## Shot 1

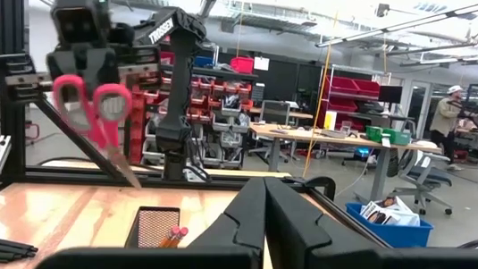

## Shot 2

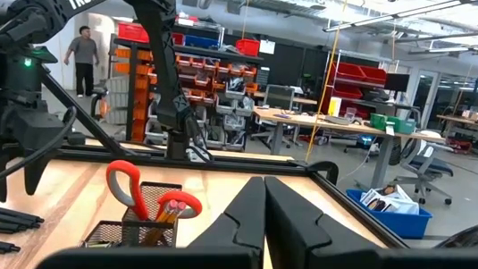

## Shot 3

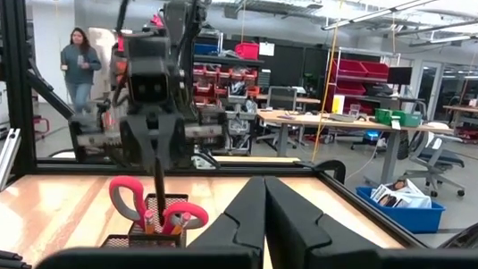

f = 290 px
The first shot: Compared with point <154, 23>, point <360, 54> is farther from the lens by 4.65 metres.
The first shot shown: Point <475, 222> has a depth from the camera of 2.87 metres.
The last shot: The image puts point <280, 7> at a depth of 4.87 metres.
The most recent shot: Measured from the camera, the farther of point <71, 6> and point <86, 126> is point <71, 6>.
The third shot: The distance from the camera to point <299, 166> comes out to 0.82 metres.
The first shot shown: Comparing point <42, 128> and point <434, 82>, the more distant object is point <434, 82>.
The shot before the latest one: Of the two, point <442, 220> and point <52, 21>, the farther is point <442, 220>.
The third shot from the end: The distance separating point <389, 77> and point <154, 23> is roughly 5.34 metres.
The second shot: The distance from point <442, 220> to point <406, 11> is 3.49 metres.
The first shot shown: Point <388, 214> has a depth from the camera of 2.21 metres.
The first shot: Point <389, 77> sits 5.06 metres from the camera.
